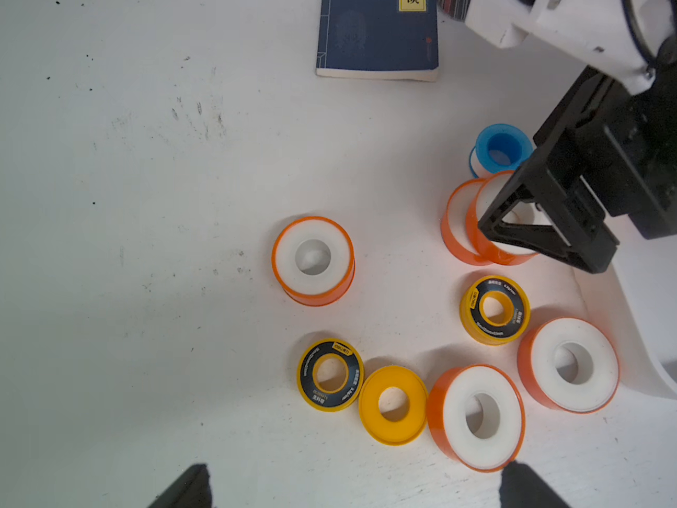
The outermost orange roll located at 567,358 and the orange-rimmed roll located at 312,249, which one is more close to the robot fingers? -> the orange-rimmed roll
